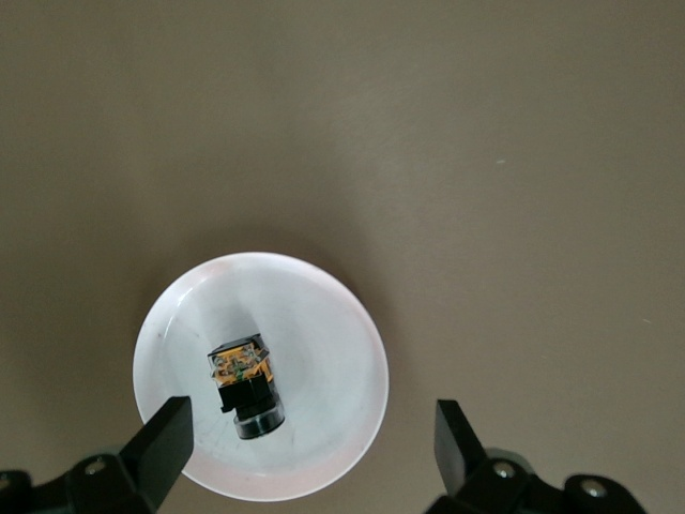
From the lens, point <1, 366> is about 12.8 inches away.
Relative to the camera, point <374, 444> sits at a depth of 12.6 inches.
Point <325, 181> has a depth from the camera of 11.9 inches.
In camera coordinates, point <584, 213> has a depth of 11.7 inches.
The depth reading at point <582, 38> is 11.2 inches.
